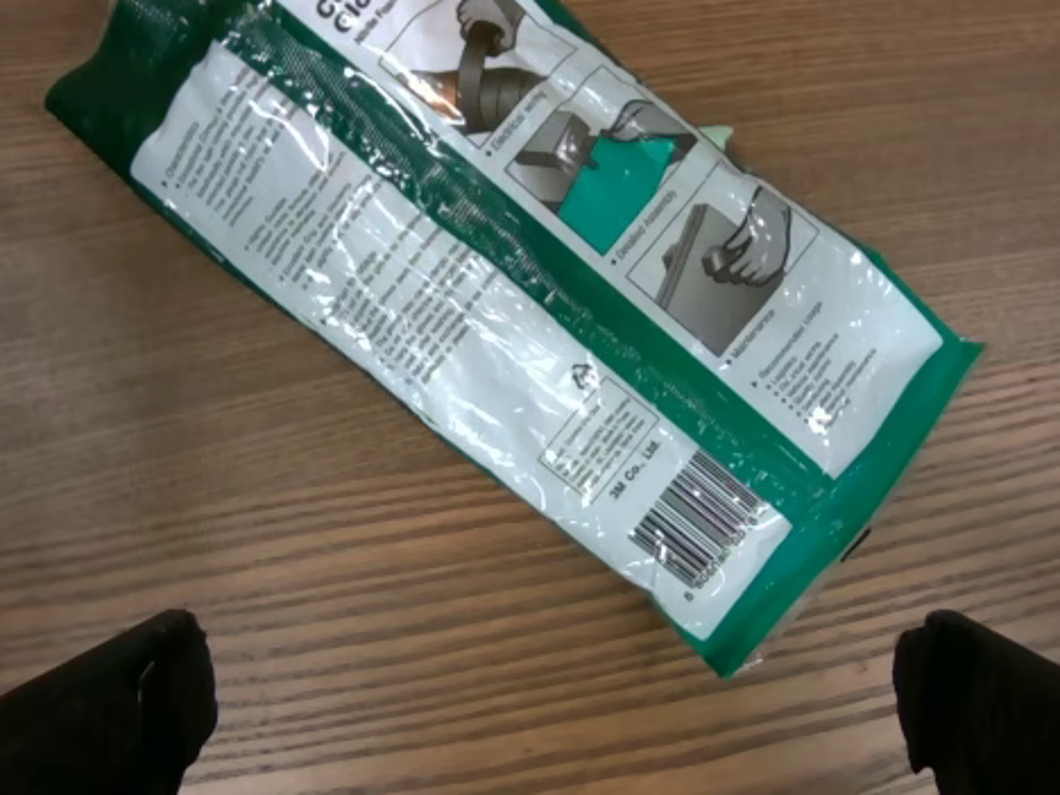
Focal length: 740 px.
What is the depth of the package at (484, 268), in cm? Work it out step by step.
Real size ≈ 12.1 cm
Edges: (388, 386), (638, 82)
Size in the image = √((638 - 388)² + (386 - 82)²) = 394 px
Distance = focal length · real size / size in the image = 740 · 12.1 / 394 = 22.7 cm
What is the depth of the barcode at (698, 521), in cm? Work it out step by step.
Real size ≈ 3.6 cm
Edges: (662, 566), (734, 478)
Size in the image = √((734 - 662)² + (566 - 478)²) = 114 px
Distance = focal length · real size / size in the image = 740 · 3.6 / 114 = 23.4 cm
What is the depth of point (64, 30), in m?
0.245
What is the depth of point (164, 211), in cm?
22.9
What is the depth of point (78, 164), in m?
0.243
